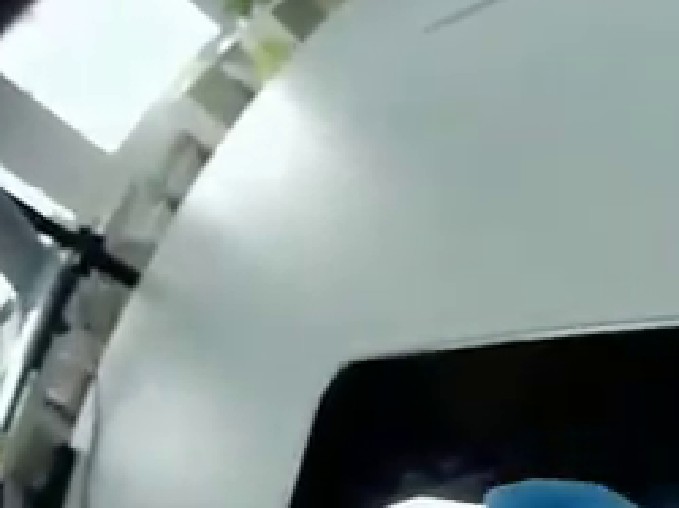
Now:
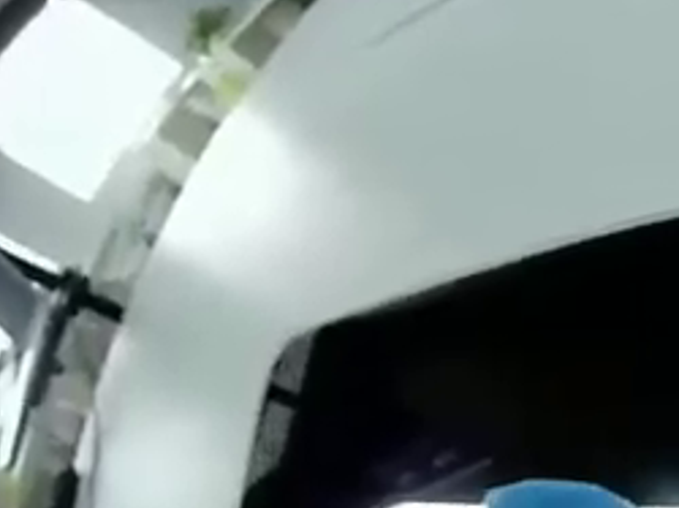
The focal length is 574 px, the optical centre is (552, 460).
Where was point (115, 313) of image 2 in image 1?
[129, 278]
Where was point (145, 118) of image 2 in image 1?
[177, 75]
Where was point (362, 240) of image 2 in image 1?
[434, 249]
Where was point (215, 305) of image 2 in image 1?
[243, 294]
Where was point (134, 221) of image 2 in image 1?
[155, 179]
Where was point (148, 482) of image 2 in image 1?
[151, 485]
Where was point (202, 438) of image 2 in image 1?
[219, 452]
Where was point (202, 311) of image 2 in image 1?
[226, 297]
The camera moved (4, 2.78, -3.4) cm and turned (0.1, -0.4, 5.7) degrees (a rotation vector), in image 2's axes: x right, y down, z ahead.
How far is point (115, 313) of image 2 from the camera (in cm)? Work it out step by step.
Same point in image 1: (129, 278)
Lens distortion: too large to triangulate
Depth by eye ≈ 80.7 cm
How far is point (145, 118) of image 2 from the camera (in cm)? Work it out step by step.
Same point in image 1: (177, 75)
Lens distortion: too large to triangulate
Depth by eye ≈ 321.6 cm
